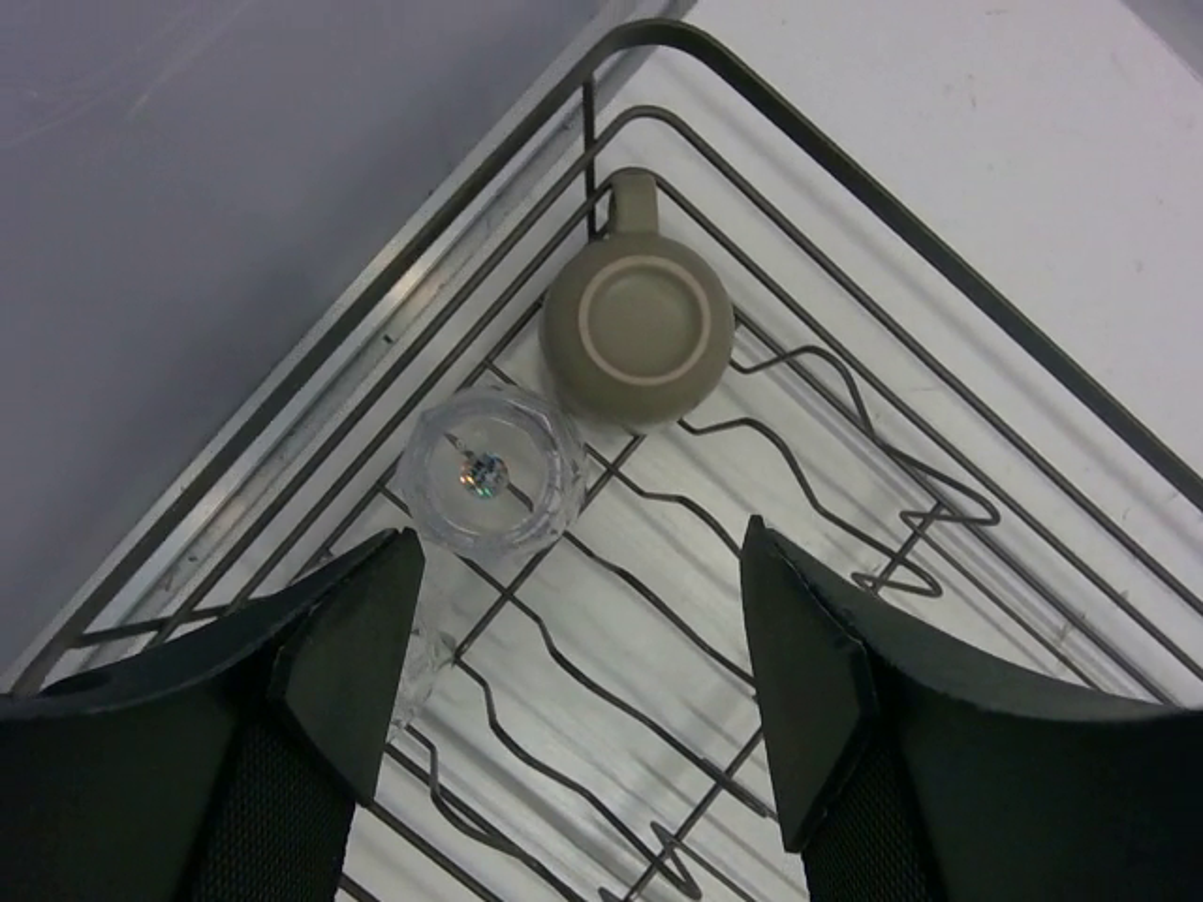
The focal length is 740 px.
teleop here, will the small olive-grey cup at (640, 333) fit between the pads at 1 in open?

No.

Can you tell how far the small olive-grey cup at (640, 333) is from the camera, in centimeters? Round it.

Approximately 22 cm.

